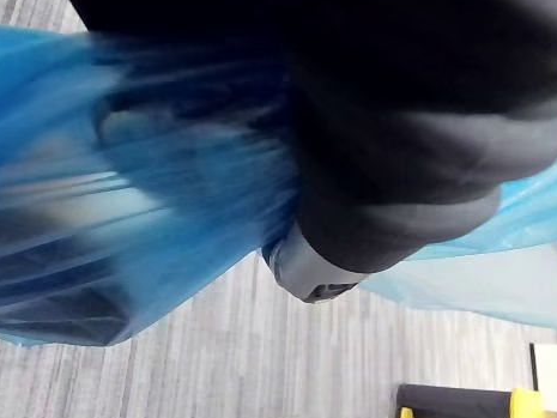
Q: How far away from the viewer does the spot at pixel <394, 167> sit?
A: 2.8 inches
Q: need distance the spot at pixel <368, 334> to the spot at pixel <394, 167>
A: 48.3 inches
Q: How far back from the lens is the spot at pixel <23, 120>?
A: 3.3 inches
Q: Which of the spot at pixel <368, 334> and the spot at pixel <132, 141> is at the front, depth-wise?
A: the spot at pixel <132, 141>
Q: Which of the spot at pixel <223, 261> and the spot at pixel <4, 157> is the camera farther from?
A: the spot at pixel <223, 261>
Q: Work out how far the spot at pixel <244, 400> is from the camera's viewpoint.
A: 31.3 inches
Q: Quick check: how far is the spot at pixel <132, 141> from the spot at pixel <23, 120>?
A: 0.8 inches
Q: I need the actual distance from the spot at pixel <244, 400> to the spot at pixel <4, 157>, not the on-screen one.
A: 32.8 inches
